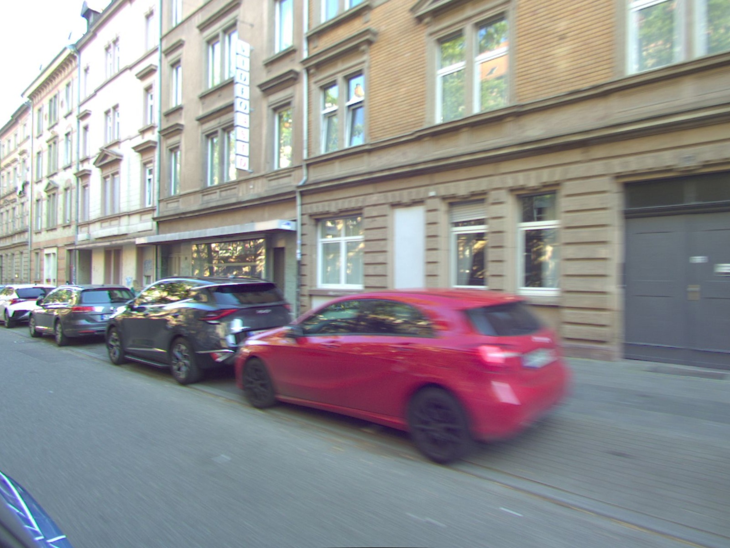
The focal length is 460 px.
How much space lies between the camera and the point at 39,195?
111 ft

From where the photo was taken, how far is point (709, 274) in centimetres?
708

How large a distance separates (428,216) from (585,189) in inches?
134

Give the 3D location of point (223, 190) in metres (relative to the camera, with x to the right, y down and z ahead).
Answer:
(-5.07, -2.91, 16.58)

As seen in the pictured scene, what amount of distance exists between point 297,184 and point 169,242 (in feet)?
22.2

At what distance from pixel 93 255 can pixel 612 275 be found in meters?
26.5

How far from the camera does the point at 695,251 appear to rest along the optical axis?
7.18 metres

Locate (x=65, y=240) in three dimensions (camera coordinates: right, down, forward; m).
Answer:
(-18.72, -2.05, 29.20)

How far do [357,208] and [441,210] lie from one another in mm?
2555

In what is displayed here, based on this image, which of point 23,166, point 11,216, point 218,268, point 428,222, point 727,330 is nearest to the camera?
point 727,330

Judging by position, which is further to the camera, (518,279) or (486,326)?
(518,279)

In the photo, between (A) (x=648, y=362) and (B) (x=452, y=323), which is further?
(A) (x=648, y=362)

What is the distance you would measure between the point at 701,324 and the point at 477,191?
4.57 meters

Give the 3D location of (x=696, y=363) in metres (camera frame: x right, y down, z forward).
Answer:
(5.34, 1.41, 7.16)

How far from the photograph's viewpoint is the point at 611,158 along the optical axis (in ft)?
25.5

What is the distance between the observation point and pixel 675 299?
7.38 meters

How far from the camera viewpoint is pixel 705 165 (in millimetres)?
6943

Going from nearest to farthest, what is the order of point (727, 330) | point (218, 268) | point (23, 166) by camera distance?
point (727, 330) < point (218, 268) < point (23, 166)

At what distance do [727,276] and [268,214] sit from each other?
11846 mm

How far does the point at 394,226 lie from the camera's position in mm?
11140

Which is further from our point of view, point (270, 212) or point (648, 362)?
point (270, 212)

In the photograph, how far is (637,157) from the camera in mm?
7519

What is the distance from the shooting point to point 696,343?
7.17 metres
